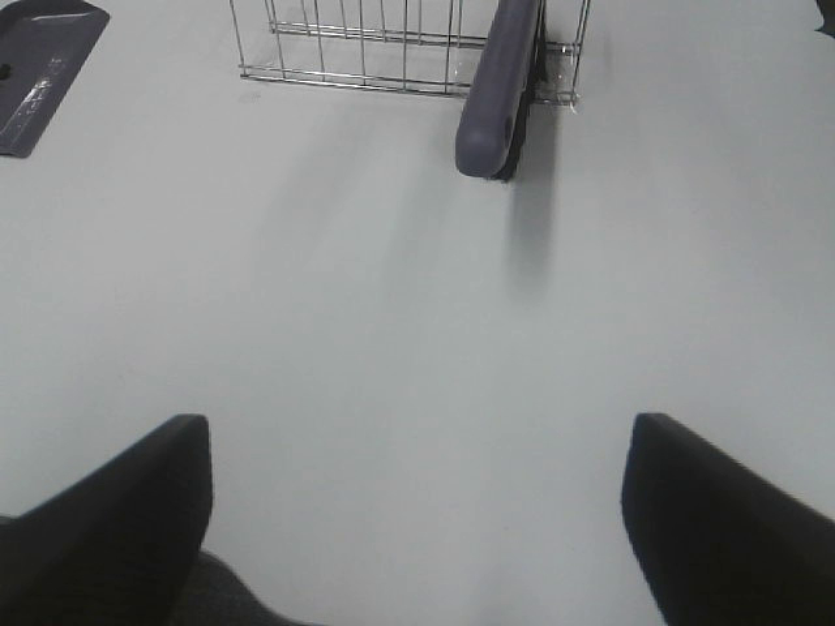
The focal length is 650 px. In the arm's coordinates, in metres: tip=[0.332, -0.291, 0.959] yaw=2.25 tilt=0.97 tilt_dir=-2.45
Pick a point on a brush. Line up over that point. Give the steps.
Brush: at (496, 91)
Spot straight below the gripper: below the picture
Error right in the picture: about 0.042 m
Error up in the picture: about 0.219 m
Picture right, in the arm's axes = (cos(yaw), sin(yaw)) = (cos(2.25), sin(2.25)) = (-0.628, 0.778)
Picture up, in the arm's axes = (-sin(yaw), cos(yaw)) = (-0.778, -0.628)
Move = error right * picture right + error up * picture up = 0.042 * (-0.628, 0.778) + 0.219 * (-0.778, -0.628) = (-0.197, -0.105) m
New position = tip + move = (0.332, -0.291) + (-0.197, -0.105) = (0.135, -0.396) m
Distance to move = sqrt((-0.197)^2 + (-0.105)^2) = 0.223 m
Lined up to begin with (within 0.02 m)? 0.223 >= 0.02, so no
